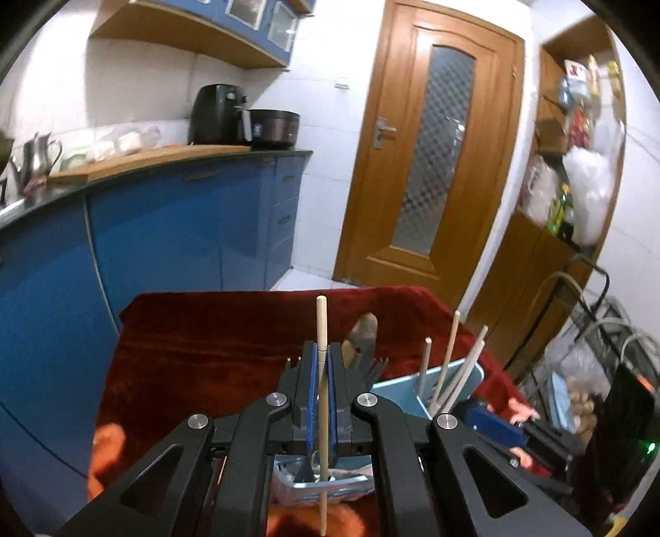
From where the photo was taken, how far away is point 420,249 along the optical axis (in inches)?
57.28

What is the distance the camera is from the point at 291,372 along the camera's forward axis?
3.96 inches

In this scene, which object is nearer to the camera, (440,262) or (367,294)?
(367,294)

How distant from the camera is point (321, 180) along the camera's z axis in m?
1.40

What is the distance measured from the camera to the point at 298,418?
74mm

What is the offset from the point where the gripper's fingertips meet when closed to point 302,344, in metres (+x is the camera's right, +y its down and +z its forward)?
(-0.030, 0.049, 0.210)

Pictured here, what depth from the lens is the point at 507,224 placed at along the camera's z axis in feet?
3.62

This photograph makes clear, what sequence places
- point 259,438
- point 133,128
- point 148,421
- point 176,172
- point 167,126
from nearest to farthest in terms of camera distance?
1. point 259,438
2. point 148,421
3. point 176,172
4. point 133,128
5. point 167,126

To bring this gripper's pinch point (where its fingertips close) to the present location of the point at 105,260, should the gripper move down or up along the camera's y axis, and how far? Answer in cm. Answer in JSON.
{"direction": "up", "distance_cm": 8.2}

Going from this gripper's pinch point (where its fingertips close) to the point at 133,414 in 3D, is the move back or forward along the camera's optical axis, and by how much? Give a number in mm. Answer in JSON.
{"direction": "forward", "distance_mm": 59}

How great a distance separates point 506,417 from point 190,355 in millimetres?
443

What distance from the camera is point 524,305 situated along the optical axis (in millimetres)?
818

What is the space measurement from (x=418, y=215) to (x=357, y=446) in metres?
1.46

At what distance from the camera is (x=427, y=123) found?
3.579 feet

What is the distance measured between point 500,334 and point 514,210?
2.150ft

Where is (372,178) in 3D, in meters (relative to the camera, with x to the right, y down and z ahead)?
(0.267, -0.579, 1.319)

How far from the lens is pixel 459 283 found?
1.45 m

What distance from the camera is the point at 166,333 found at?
30.3 centimetres

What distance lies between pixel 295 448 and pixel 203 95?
118.6 centimetres

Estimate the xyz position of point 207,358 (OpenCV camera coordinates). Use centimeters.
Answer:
(-14.7, 9.5, 28.6)

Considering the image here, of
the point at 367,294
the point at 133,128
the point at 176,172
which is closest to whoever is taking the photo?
the point at 367,294

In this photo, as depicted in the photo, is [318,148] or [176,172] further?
[318,148]

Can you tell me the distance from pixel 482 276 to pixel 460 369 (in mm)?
1387

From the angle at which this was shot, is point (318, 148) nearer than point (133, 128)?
No

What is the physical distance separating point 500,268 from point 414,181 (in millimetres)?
663

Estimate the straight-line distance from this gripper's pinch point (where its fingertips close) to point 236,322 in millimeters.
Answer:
257

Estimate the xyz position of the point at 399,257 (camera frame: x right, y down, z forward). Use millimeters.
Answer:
(454, -154, 1496)
